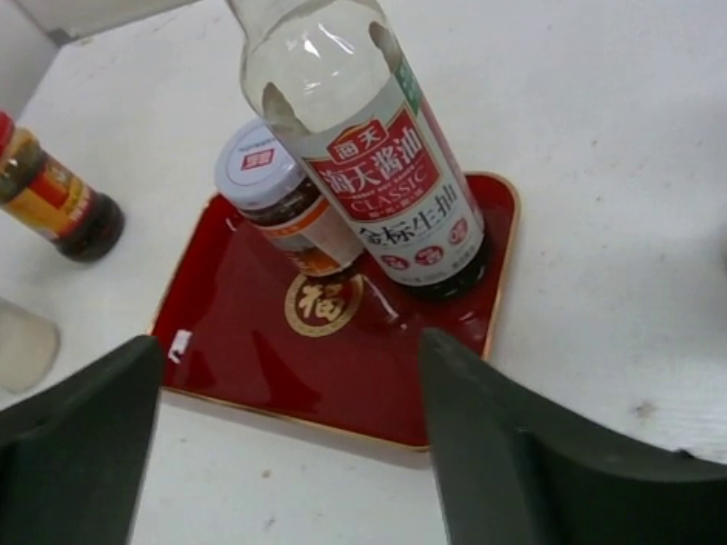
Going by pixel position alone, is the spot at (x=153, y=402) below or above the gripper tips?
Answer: The spot at (x=153, y=402) appears below the gripper tips in the photo.
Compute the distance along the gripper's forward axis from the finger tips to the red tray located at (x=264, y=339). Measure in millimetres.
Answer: 139 millimetres more.
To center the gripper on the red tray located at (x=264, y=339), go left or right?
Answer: For the red tray located at (x=264, y=339), it's left.
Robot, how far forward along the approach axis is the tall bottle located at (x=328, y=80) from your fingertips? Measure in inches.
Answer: About 4.5 inches along the axis.
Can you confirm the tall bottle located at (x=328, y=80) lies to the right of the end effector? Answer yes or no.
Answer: yes
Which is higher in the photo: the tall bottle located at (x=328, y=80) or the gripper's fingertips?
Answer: The tall bottle located at (x=328, y=80) is higher in the photo.
